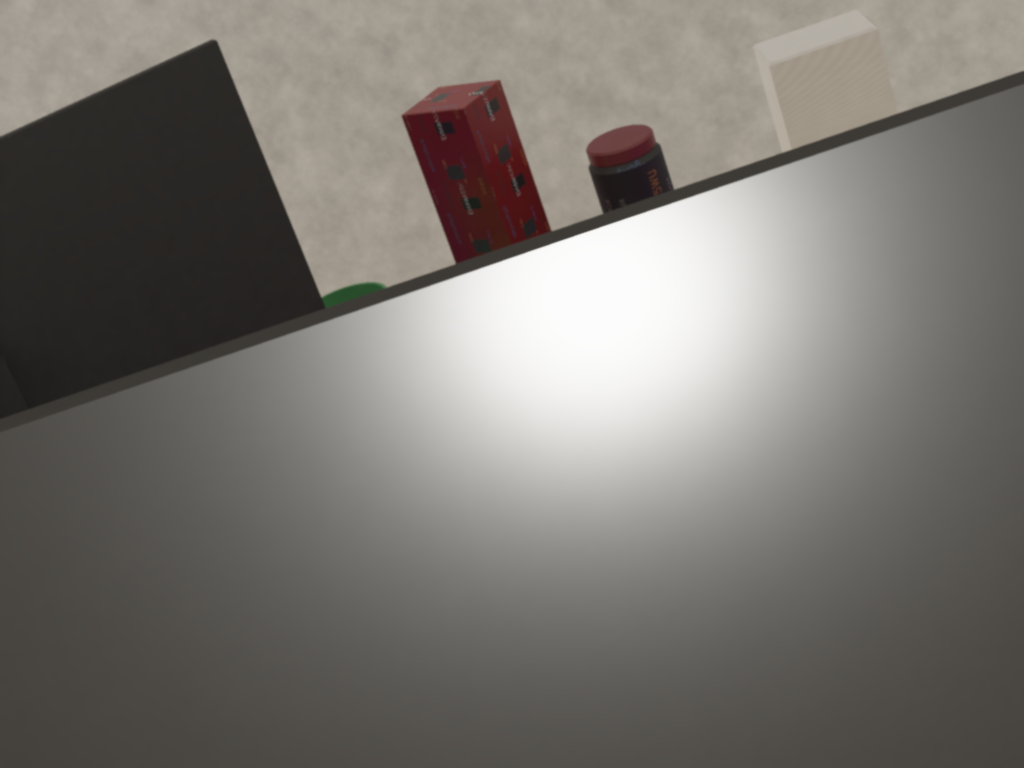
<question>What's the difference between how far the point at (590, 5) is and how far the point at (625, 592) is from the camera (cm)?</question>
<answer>273 cm</answer>
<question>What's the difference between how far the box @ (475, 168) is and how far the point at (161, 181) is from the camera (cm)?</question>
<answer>39 cm</answer>
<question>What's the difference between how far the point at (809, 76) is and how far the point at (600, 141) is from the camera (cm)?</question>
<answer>132 cm</answer>
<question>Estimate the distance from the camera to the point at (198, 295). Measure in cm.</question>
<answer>137 cm</answer>
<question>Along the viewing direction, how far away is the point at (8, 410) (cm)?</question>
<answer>130 cm</answer>
